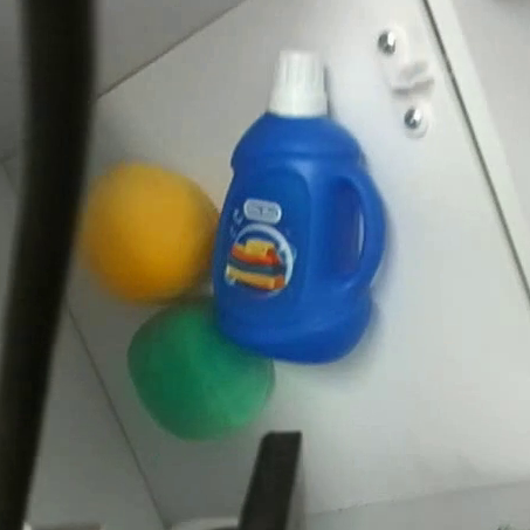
[request] Quick check: width of the blue bottle at x=296, y=231? [centimetres] No need to be exact. Answer in JSON.
[reply] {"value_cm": 7}
[request] wondering how long the blue bottle at x=296, y=231 is
[centimetres] No need to be exact. Answer in JSON.
[reply] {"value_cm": 11}
[request] Give me the depth of the blue bottle at x=296, y=231. [centimetres] No need to be exact. Answer in JSON.
[reply] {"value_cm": 34}
[request] Find the distance between the orange ball at x=150, y=231 and the camera. [centimetres] No need to be exact. Answer in JSON.
[reply] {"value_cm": 37}
